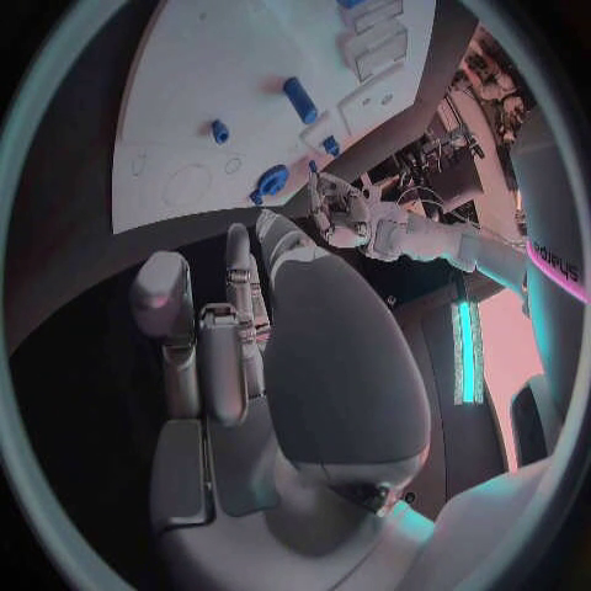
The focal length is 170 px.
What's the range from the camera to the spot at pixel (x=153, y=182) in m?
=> roughly 0.116 m
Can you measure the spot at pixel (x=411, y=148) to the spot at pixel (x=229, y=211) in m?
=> roughly 0.809 m
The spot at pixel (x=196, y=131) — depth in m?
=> roughly 0.104 m
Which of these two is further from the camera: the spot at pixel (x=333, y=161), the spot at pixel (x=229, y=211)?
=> the spot at pixel (x=333, y=161)
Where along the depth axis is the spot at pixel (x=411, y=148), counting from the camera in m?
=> roughly 0.517 m
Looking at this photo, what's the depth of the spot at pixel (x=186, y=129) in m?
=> roughly 0.097 m
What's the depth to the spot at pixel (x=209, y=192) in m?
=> roughly 0.200 m
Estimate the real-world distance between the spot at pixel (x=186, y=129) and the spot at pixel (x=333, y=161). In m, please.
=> roughly 0.348 m
